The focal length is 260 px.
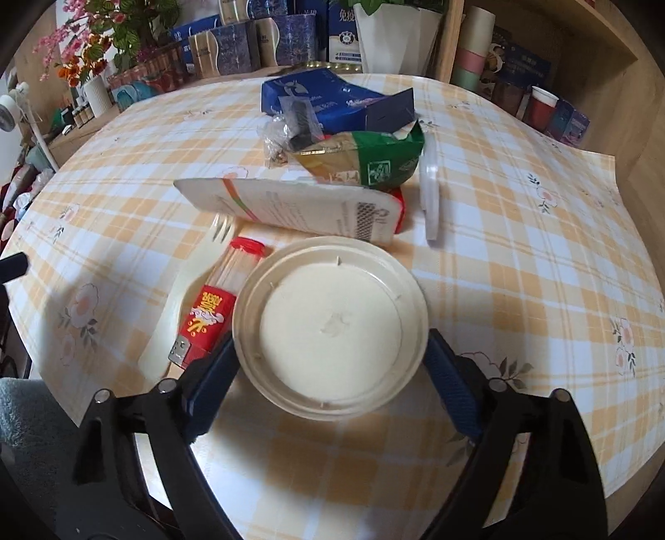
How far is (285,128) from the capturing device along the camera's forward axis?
19.5 centimetres

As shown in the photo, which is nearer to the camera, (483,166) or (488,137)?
(483,166)

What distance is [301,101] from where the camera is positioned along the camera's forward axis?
0.691 ft

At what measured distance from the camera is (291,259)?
13.6 centimetres

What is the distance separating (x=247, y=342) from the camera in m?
0.112

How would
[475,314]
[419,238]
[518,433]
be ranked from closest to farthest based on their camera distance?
[518,433] → [475,314] → [419,238]

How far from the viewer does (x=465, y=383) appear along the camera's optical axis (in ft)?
0.239

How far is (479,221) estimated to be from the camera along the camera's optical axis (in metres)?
0.172

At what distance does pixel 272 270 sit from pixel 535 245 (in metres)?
0.200

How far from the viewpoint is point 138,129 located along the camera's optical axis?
294 mm

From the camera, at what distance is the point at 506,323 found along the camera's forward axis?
0.416ft

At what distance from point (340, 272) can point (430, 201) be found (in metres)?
0.062

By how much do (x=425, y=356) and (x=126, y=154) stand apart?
0.412 metres

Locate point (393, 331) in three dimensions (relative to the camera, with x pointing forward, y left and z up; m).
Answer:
(0.122, -0.030, -0.032)

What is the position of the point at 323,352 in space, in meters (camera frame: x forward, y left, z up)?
(0.117, 0.005, -0.041)

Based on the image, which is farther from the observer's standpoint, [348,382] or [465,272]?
[465,272]

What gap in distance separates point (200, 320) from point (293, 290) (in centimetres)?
5.2

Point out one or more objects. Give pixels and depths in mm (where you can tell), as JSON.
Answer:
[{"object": "clear crumpled bag", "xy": [283, 133]}, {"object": "red toothpick tube", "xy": [216, 308], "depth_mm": 120}, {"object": "blue packet", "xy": [328, 100], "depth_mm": 257}, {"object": "white clear lid", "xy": [430, 195]}, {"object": "checked tablecloth", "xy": [520, 258], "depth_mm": 154}, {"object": "cream plastic fork", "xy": [187, 299], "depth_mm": 127}]
